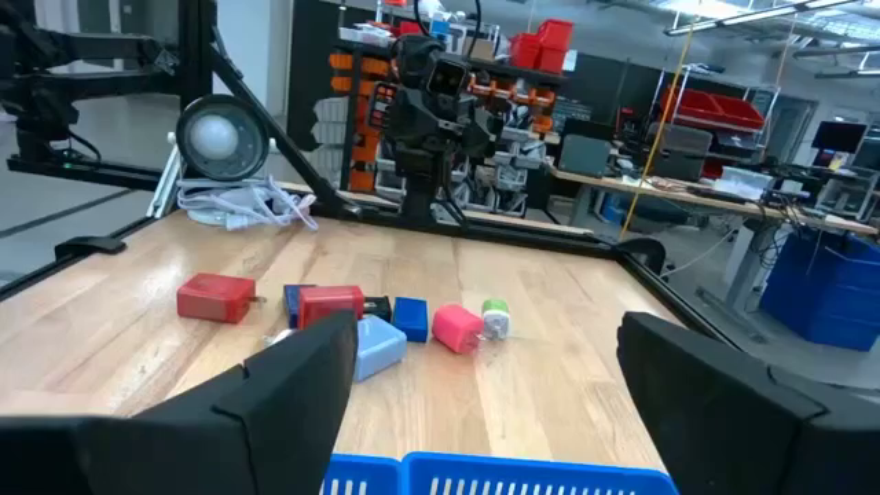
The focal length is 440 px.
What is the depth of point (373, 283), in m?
0.544
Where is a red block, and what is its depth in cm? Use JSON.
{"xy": [215, 296], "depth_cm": 40.5}
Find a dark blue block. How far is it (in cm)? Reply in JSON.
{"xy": [410, 308], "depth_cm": 46.4}
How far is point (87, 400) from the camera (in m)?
0.298
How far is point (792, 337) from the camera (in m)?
2.655
